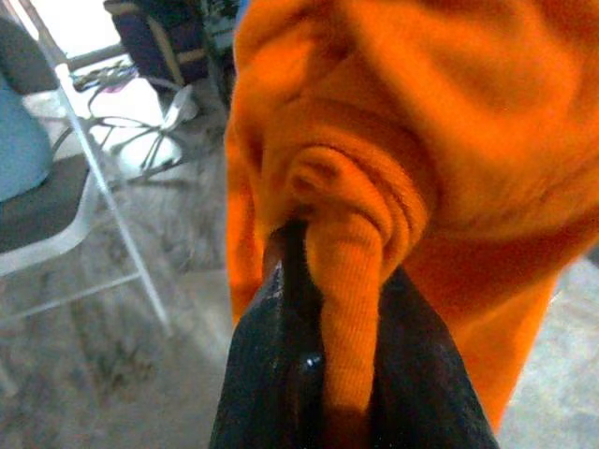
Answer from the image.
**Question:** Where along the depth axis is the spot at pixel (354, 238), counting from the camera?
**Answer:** 0.057 m.

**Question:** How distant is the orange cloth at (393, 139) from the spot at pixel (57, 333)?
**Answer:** 1.194 m.

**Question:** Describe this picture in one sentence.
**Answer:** A dark gripper holds a bunched-up orange cloth above a greyish floor, with a folding chair on the left and cables in the background.

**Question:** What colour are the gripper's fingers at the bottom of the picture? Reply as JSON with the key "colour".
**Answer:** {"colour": "black"}

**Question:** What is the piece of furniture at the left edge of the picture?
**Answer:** It is a folding chair.

